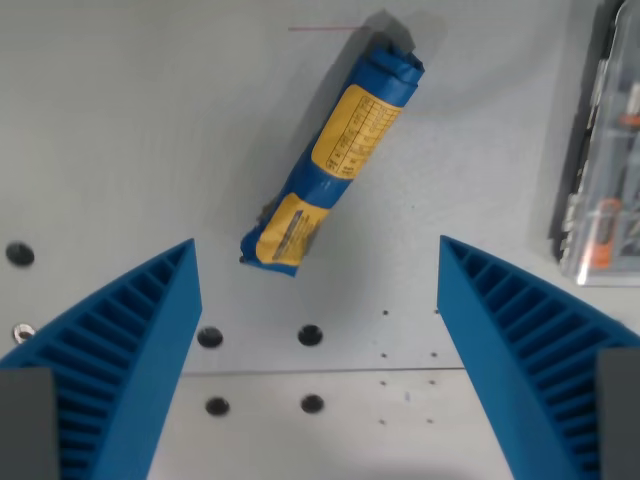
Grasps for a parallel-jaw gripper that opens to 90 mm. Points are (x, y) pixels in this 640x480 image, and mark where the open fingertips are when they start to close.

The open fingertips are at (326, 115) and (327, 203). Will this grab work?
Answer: No

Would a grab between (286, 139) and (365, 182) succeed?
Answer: Yes

